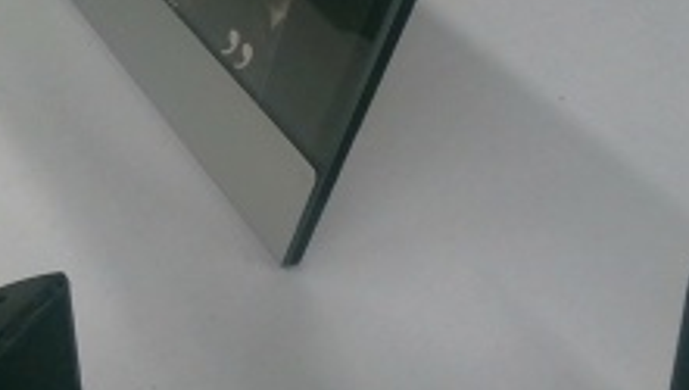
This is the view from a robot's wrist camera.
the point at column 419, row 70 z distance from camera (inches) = 8.3
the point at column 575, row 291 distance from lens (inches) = 6.5
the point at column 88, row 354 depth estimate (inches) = 5.3
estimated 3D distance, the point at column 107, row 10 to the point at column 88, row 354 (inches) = 3.9
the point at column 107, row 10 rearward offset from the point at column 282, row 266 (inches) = 1.3
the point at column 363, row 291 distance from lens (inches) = 6.1
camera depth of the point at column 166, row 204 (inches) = 6.4
